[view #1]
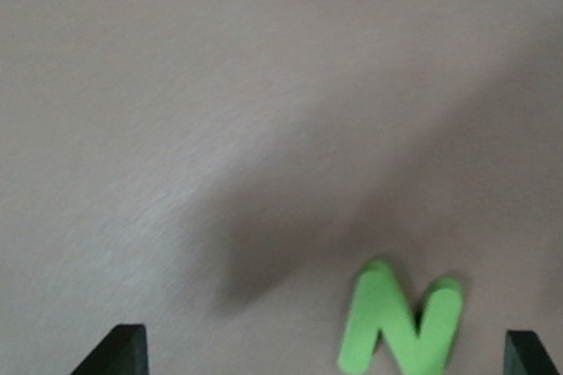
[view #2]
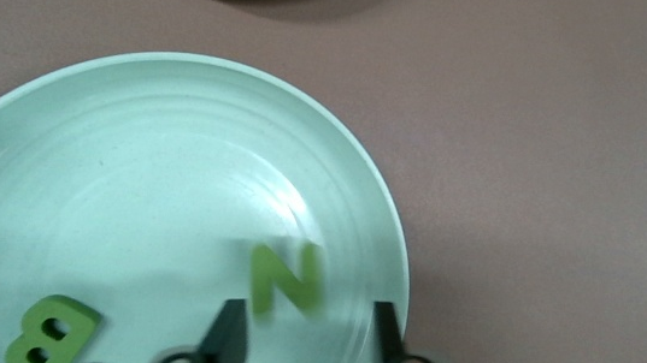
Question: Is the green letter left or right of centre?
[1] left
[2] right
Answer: 1

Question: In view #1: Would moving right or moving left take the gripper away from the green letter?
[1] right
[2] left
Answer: 2

